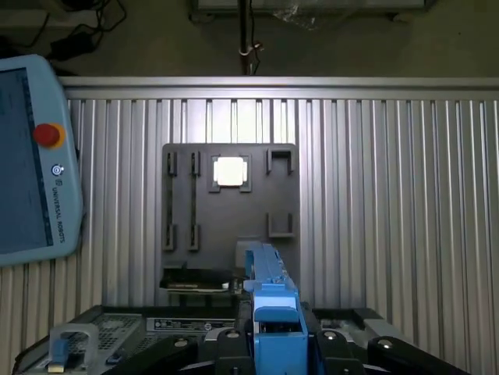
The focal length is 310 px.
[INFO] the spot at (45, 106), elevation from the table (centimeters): 4.4
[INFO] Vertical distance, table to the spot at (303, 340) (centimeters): 37.1
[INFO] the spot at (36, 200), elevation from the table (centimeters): 3.1
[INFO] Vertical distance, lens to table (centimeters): 47.4
